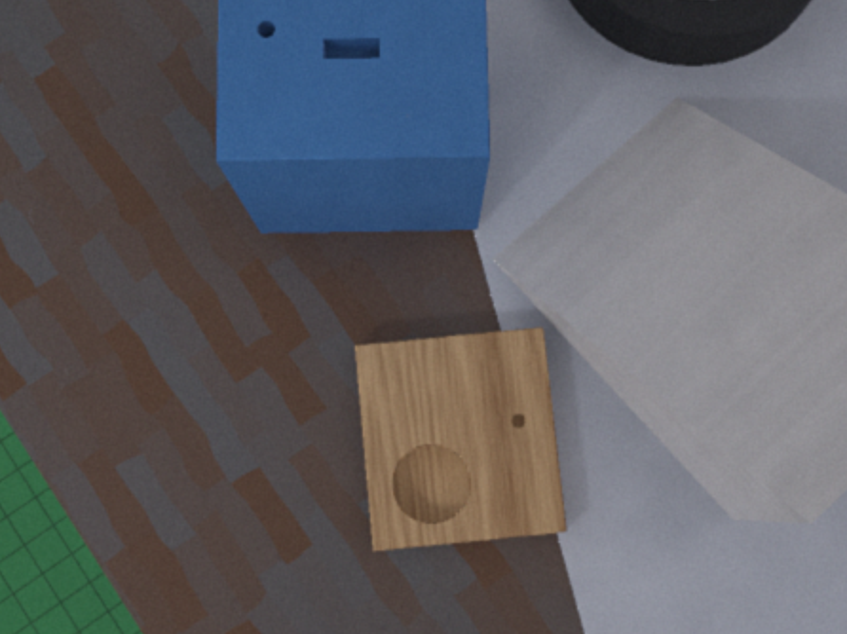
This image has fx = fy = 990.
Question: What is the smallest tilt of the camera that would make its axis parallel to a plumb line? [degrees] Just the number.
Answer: 11

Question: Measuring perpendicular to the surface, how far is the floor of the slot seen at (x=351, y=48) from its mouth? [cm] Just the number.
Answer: 0.8

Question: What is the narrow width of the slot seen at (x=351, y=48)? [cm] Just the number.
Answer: 0.6

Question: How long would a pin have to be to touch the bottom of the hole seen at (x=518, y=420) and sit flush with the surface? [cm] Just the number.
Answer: 0.3

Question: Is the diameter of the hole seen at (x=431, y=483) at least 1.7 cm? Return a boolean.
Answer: true

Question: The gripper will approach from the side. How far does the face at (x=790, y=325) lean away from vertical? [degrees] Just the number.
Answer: 60

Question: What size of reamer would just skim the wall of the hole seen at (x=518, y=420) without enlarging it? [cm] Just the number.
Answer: 0.5

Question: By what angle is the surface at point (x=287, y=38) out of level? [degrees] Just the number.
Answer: 0

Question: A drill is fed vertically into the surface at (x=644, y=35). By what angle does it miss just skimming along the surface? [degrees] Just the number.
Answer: 0

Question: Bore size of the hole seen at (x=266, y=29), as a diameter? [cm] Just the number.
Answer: 0.5

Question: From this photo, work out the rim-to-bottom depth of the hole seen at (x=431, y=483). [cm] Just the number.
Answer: 0.6

